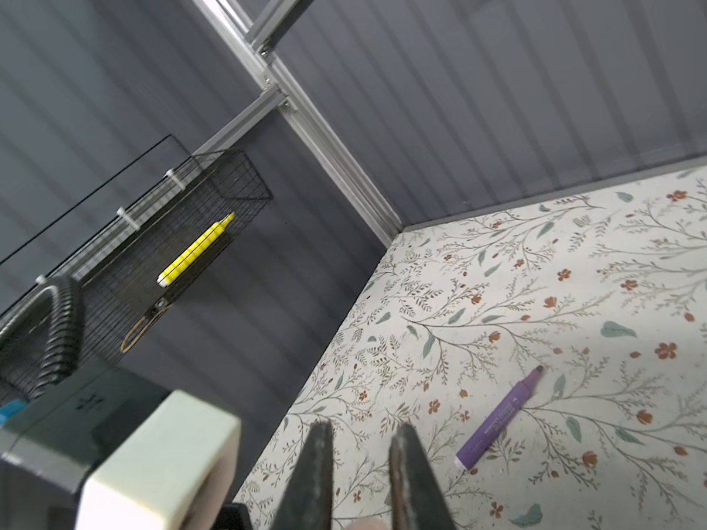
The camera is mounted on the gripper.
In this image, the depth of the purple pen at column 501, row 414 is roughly 393 millimetres.
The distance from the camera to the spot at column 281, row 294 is 746 millimetres.
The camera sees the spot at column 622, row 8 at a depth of 401 millimetres.
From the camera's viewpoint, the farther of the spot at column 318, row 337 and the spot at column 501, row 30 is the spot at column 318, row 337.
